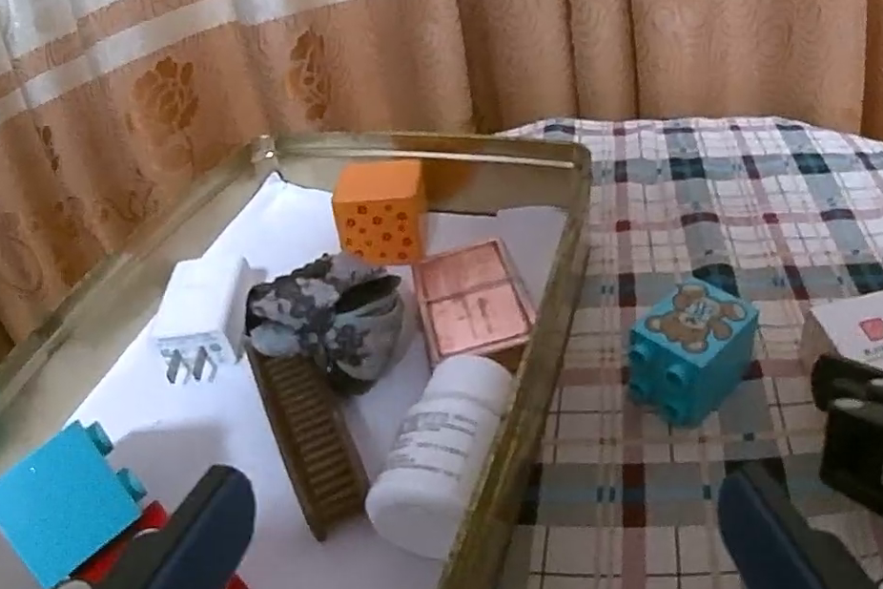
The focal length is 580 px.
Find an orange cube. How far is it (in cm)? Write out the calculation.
Pixel: (376, 199)
Edge pixels: (333, 215), (426, 210)
Apparent size = sqrt((426 - 333)**2 + (215 - 210)**2) = 93 px
Real size ~ 4.3 cm
Distance = focal length * real size / apparent size = 580 * 4.3 / 93 = 26.8 cm
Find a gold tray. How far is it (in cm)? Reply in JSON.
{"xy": [48, 376], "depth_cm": 19.4}
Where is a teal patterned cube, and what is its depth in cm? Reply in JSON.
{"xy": [693, 346], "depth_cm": 18.2}
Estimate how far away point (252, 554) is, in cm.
16.2
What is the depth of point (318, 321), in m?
0.190
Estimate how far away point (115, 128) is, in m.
0.486
